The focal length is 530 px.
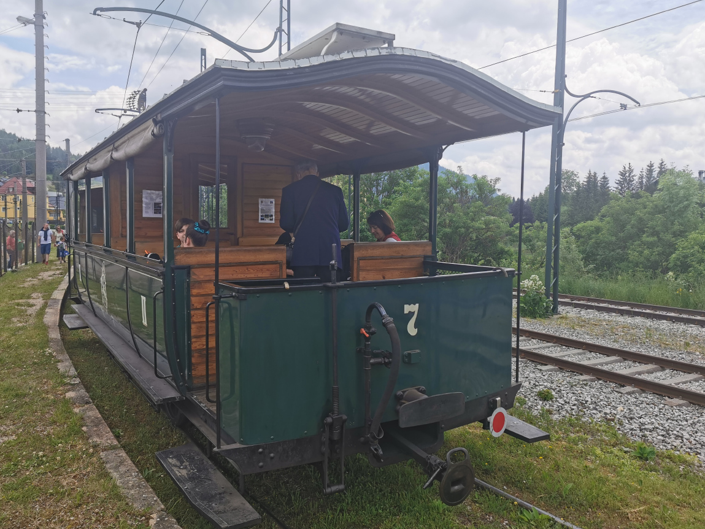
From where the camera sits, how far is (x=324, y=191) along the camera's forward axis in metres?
4.36

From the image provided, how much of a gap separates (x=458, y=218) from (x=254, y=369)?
51.9 ft

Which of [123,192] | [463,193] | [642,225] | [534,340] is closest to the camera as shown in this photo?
[123,192]

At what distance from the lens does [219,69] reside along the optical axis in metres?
2.84

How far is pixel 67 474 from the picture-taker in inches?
152

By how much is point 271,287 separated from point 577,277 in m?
15.9

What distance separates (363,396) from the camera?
3.25 m

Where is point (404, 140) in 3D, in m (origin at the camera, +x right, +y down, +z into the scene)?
(0.52, -1.25, 5.37)

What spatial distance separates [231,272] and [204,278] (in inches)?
7.6

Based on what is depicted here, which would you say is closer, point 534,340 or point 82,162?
point 82,162

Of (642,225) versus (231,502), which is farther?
(642,225)

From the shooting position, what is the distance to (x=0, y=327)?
29.4ft

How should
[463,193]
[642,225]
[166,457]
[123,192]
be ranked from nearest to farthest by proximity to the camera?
[166,457]
[123,192]
[463,193]
[642,225]

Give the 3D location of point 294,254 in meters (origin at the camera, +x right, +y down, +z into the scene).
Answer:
(-0.47, -0.08, 4.31)

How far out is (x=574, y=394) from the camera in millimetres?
5808

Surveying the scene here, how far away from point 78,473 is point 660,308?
11.5 metres

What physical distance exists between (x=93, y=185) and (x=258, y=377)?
5883mm

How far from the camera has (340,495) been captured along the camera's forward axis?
3655mm

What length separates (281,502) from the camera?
357 centimetres

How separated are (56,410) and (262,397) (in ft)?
10.7

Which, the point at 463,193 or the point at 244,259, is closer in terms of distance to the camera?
the point at 244,259

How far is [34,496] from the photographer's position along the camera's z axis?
356 cm

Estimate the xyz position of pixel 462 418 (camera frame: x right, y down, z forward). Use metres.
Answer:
(0.78, 1.08, 3.77)
